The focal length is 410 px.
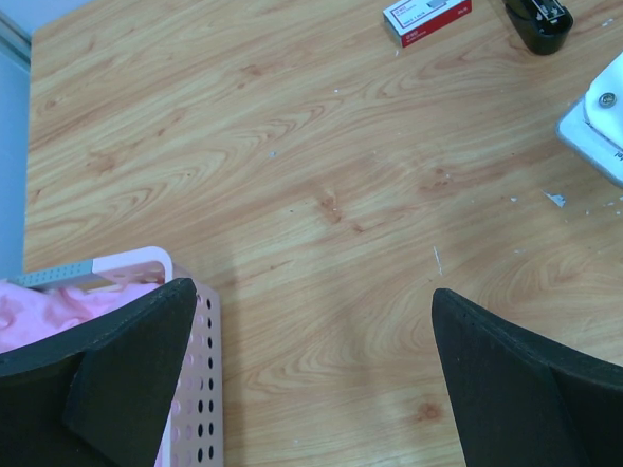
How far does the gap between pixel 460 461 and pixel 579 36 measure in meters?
0.334

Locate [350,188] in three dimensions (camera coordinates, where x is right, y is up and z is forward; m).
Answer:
(0.032, 0.037, 0.344)

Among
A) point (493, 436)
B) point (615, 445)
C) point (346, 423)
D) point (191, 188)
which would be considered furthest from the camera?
point (191, 188)

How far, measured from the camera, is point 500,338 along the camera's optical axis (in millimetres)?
94

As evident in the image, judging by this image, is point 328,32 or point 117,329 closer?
point 117,329

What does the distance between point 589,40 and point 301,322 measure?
31.9 cm

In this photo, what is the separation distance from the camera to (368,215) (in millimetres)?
331

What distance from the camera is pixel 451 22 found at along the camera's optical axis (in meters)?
0.372

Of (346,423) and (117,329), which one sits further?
(346,423)

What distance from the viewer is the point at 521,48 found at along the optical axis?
13.48 inches

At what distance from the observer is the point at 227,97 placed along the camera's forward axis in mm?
421

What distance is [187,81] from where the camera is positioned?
1.467 feet

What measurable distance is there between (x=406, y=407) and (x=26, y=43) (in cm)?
66.5

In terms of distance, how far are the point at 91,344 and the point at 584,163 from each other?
32.9cm

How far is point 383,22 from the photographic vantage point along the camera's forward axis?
1.298 feet

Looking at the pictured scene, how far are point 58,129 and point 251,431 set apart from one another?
41.3 centimetres

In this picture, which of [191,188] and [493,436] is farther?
[191,188]

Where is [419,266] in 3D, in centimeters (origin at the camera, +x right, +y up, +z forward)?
(8.0, -2.5, 30.5)

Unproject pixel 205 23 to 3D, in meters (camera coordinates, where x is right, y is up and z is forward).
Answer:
(-0.121, 0.239, 0.472)

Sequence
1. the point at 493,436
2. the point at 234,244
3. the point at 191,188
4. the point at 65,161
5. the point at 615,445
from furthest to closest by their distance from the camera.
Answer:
the point at 65,161, the point at 191,188, the point at 234,244, the point at 493,436, the point at 615,445

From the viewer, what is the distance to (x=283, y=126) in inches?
15.26

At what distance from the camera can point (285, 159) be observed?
1.228ft

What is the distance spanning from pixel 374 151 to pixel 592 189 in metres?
0.162
